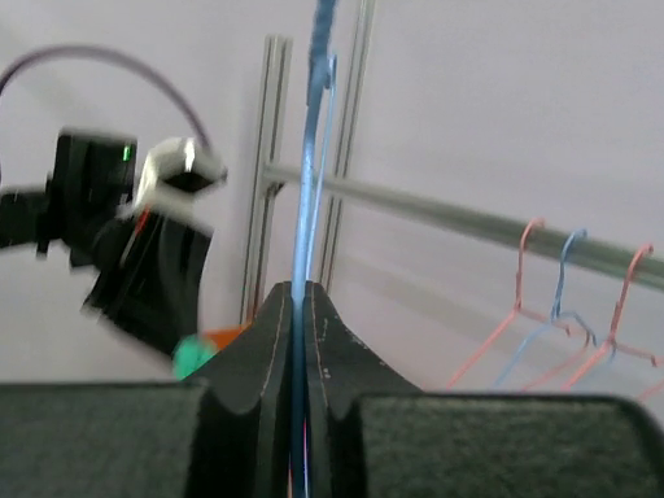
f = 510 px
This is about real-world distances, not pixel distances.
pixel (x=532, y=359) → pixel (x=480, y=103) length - 19.0 inches.
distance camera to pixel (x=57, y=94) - 30.2 inches.
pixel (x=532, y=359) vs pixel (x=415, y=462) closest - Pixel (x=415, y=462).
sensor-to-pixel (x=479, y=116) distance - 38.2 inches.
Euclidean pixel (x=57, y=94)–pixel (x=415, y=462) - 35.2 inches.
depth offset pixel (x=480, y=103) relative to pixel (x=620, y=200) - 6.4 inches.
